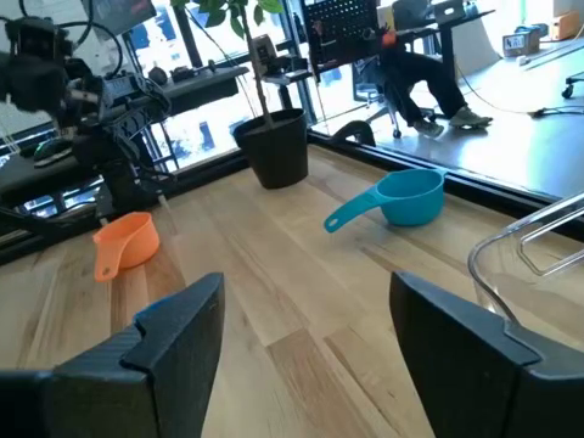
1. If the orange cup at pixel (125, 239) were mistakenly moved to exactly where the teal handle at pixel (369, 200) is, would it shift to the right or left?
right
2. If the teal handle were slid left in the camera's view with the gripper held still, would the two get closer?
yes
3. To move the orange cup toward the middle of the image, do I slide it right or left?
right
